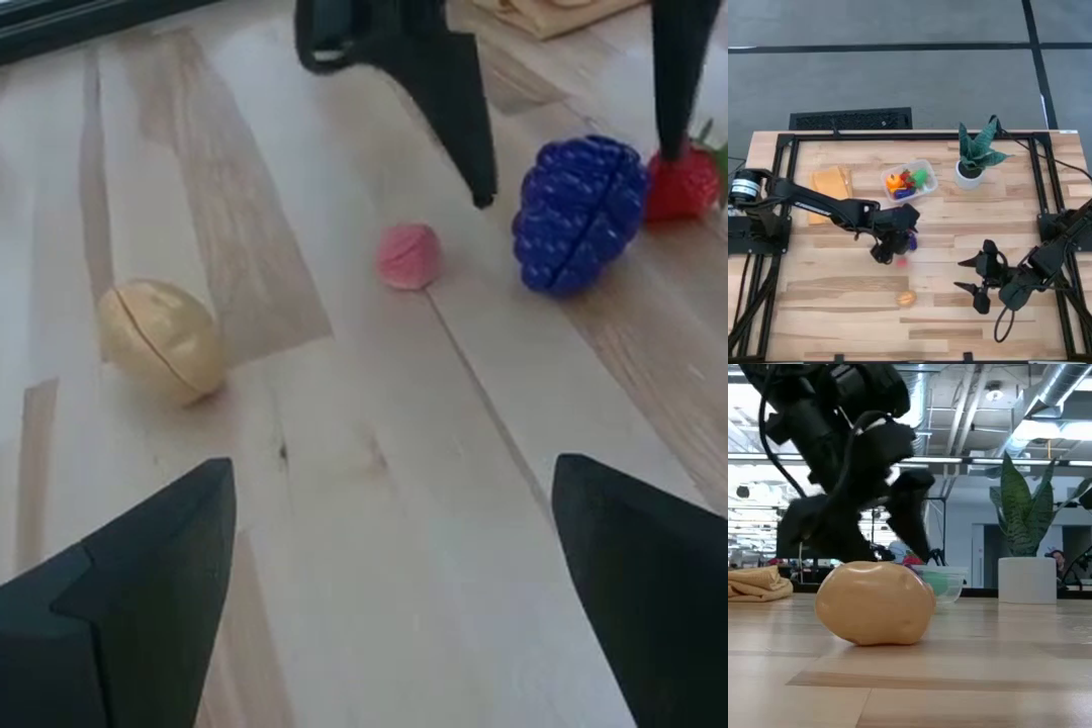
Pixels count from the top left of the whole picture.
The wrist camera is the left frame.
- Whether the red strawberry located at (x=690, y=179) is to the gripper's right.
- Yes
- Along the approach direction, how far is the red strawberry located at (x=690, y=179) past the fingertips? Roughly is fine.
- ~0.18 m
